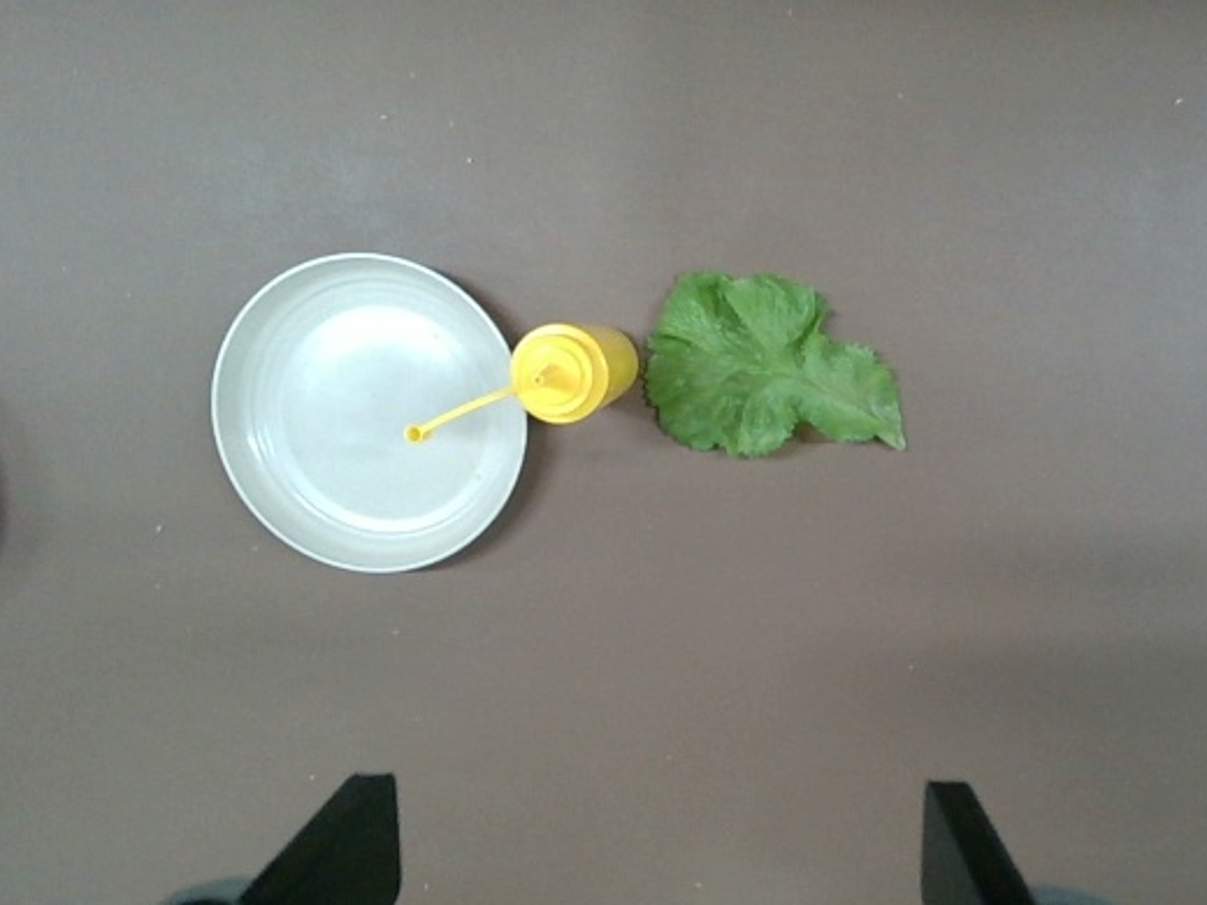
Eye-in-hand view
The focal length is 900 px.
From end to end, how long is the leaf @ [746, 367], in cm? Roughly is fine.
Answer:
15 centimetres
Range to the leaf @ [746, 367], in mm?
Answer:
556 millimetres
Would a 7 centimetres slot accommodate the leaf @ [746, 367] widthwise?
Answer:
no
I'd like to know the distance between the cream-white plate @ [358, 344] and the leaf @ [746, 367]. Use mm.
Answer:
245 millimetres
